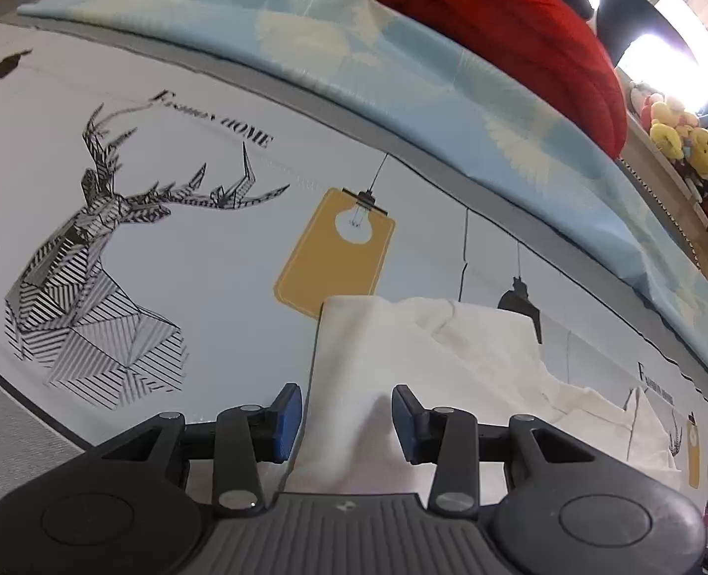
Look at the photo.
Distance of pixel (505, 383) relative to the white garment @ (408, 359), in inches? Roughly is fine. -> approximately 3 inches
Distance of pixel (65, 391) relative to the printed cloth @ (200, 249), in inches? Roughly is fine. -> approximately 5 inches
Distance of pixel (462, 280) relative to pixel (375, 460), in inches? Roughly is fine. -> approximately 7 inches
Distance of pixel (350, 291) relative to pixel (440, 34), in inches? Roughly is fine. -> approximately 18 inches
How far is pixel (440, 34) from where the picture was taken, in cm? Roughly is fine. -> approximately 45 centimeters
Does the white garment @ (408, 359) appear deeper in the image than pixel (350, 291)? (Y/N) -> N
